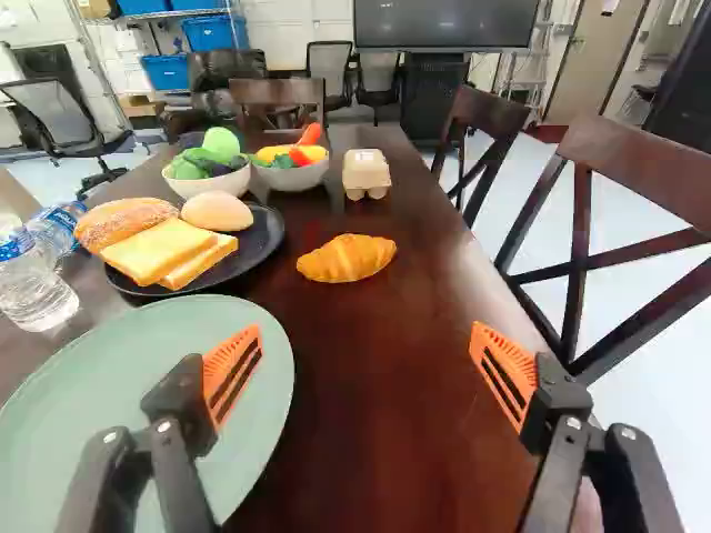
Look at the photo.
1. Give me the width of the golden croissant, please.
~0.062 metres
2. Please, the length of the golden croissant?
~0.133 metres
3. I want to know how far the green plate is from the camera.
~0.236 metres
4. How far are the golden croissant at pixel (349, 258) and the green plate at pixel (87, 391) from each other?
~0.288 metres
